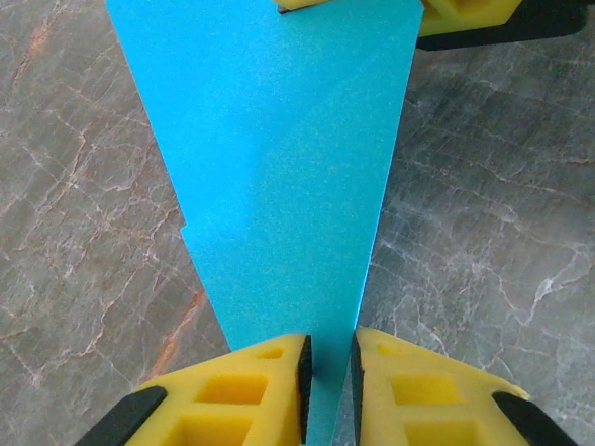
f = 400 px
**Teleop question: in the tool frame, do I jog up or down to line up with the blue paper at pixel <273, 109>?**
Move the gripper up.

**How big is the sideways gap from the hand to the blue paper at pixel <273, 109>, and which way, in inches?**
Looks like 0.5 in left.

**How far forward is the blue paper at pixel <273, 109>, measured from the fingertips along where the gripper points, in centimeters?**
3.2 cm or so.

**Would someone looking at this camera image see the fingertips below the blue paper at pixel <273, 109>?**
Yes.

